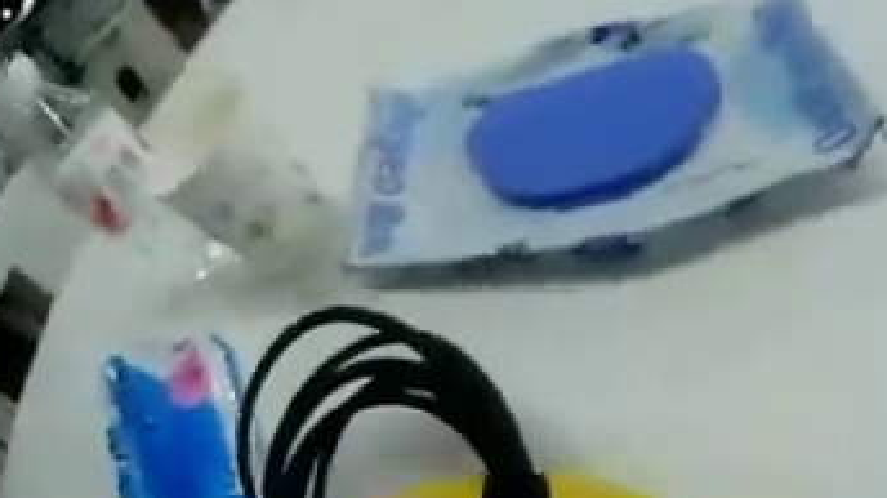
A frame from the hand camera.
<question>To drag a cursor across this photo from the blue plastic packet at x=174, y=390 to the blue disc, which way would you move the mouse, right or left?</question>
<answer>right</answer>
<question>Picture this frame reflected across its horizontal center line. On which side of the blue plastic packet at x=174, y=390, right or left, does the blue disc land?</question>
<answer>right</answer>
